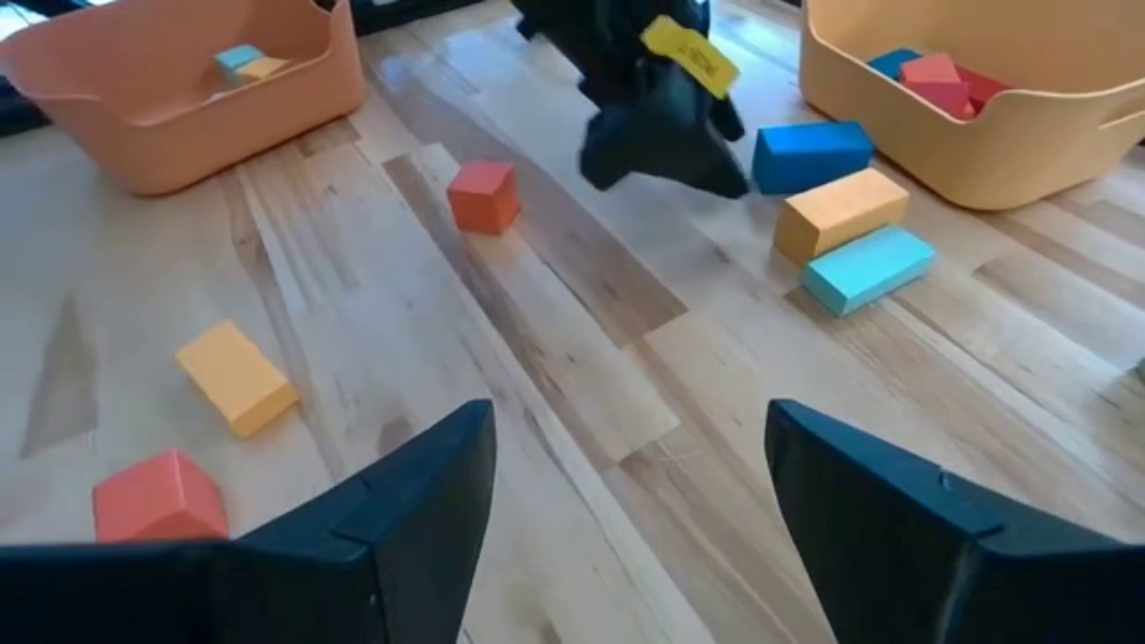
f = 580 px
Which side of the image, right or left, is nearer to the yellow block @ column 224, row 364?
left
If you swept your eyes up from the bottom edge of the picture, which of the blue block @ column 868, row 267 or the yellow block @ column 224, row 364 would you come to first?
the yellow block
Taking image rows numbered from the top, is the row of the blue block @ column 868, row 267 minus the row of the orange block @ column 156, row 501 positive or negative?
negative
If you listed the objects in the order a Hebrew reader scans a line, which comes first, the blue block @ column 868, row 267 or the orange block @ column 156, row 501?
the blue block
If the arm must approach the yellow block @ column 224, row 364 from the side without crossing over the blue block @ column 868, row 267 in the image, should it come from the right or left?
left
